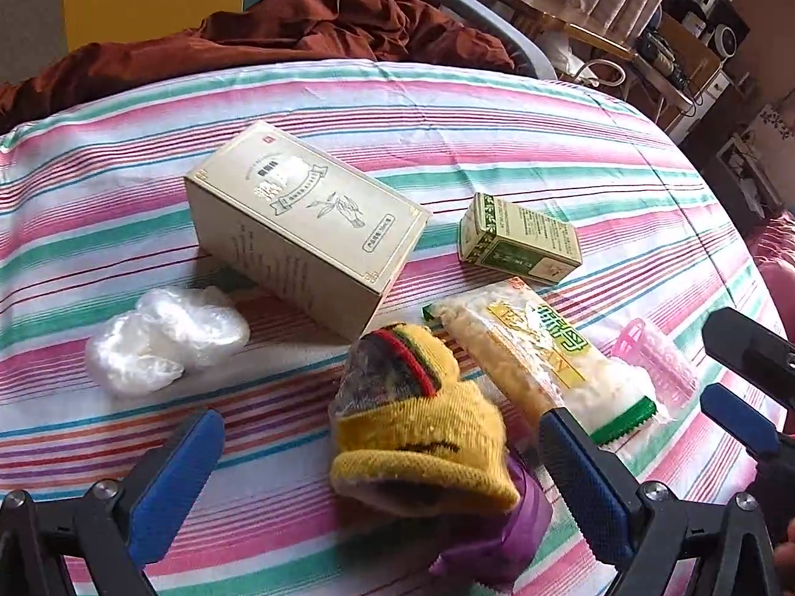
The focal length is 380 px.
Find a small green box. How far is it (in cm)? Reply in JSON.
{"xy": [516, 240], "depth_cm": 19.4}
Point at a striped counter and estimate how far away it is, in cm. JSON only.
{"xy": [75, 250], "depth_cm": 15.5}
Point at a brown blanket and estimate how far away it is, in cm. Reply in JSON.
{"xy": [259, 30], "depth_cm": 33.6}
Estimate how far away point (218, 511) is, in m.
0.124
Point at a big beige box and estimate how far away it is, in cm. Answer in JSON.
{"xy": [308, 225], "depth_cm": 14.0}
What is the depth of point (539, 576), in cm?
13.5
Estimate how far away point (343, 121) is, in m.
0.251
